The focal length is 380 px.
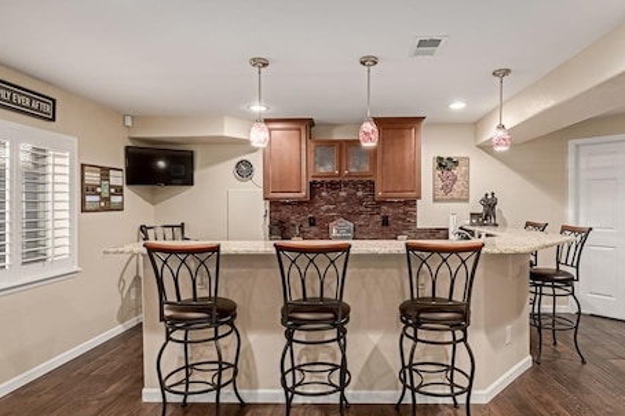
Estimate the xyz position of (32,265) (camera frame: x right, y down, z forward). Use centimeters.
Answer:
(-229, 47, 342)

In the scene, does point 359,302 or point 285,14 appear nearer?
point 285,14

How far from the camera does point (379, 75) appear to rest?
3.08 meters

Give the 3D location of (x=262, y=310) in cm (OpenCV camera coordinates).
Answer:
(-35, 74, 285)

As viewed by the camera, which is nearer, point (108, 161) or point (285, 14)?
point (285, 14)

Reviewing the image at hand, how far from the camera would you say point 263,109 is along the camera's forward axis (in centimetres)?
428

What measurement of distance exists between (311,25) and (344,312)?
1.74m

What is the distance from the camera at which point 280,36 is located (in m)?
2.42

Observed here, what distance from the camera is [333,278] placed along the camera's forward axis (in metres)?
2.76

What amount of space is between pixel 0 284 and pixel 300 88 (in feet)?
9.17

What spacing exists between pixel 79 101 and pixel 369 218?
339 centimetres

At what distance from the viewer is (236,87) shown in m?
3.54

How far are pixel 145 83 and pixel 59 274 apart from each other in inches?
73.5

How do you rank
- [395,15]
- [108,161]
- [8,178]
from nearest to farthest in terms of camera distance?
[395,15], [8,178], [108,161]

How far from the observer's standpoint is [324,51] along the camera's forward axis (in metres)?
2.64

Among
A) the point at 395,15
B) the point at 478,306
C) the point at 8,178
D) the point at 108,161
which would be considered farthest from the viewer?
the point at 108,161

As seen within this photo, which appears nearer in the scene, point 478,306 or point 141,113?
point 478,306

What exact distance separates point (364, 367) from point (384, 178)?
250 centimetres

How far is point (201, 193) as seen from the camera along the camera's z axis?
524 centimetres

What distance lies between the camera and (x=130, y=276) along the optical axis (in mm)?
4725

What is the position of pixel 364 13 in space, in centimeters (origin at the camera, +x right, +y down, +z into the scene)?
(29, -107, 207)

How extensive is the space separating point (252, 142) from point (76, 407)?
226cm

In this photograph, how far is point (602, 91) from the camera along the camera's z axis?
2.42 meters
